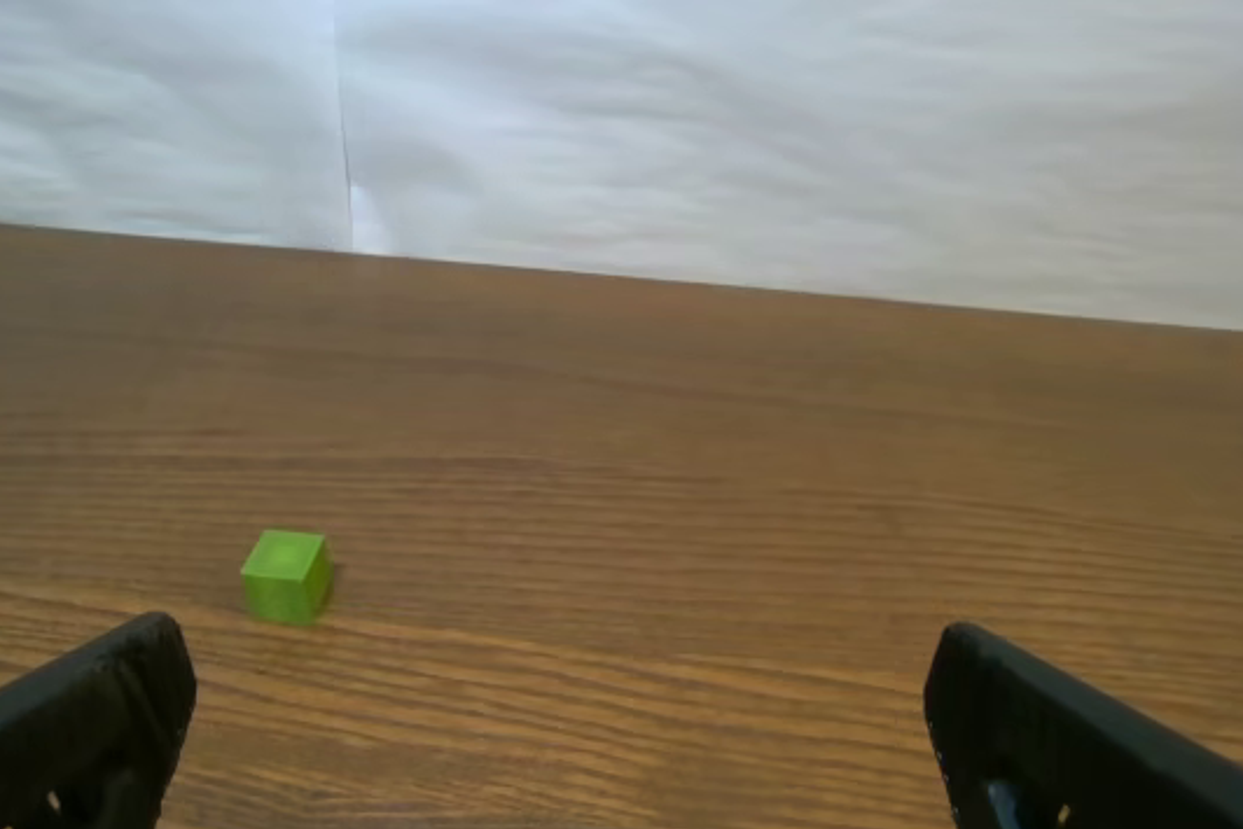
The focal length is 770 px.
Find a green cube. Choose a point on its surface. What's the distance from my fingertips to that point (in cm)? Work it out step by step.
Where the fingertips would meet: pixel (557, 663), depth ≈ 9.9 cm
Green cube: pixel (286, 570), depth ≈ 31.0 cm
Forward = object depth - fingertip depth = 31.0 - 9.9 = 21.1 cm
Right of the fingertips ≈ -10.9 cm
Down from the fingertips ≈ 2.7 cm
Total distance = √(forward² + right² + down²) = √(21.1² + (-10.9)² + 2.7²) = 23.9 cm
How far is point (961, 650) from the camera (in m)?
0.091
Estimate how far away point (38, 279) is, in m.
0.570
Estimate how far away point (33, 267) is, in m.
0.589
